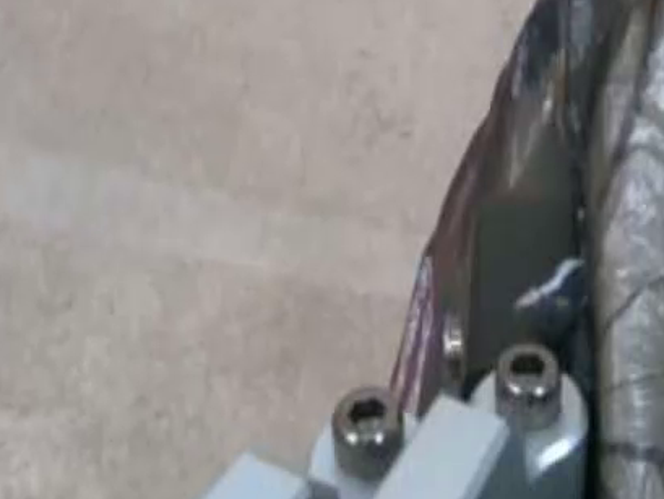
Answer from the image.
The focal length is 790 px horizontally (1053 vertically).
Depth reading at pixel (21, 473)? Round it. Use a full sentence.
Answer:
Pixel (21, 473) is at a depth of 48 cm.
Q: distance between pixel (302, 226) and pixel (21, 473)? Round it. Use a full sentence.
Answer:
The direct distance between pixel (302, 226) and pixel (21, 473) works out to 21 cm.
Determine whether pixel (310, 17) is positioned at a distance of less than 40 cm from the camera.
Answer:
no
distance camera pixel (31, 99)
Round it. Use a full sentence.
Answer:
The camera sees pixel (31, 99) at a depth of 62 cm.
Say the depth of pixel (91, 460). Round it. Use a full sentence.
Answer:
Measured from the camera, pixel (91, 460) is 49 cm away.
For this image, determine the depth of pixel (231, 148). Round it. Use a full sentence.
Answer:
The z-distance from the camera to pixel (231, 148) is 62 cm.
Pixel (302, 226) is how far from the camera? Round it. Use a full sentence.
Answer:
Pixel (302, 226) lies at roughly 60 cm from the camera.
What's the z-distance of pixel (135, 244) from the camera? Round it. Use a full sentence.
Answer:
Relative to the camera, pixel (135, 244) sits at a depth of 57 cm.
